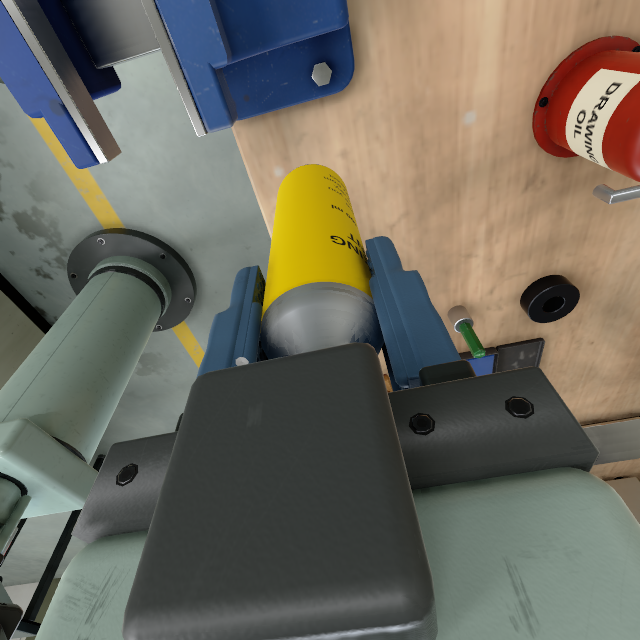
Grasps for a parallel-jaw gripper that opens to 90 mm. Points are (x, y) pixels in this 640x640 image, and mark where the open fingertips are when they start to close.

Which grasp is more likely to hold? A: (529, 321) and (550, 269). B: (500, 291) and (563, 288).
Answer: A

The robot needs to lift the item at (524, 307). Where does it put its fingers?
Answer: [[517, 315], [577, 275]]

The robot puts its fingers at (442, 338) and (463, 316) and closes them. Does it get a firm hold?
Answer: No

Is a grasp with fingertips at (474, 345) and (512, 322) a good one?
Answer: No

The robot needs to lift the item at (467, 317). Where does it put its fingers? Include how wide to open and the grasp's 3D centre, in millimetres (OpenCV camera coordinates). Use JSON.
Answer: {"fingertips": [[456, 343], [483, 330]], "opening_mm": 37, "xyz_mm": [195, 23, 462]}

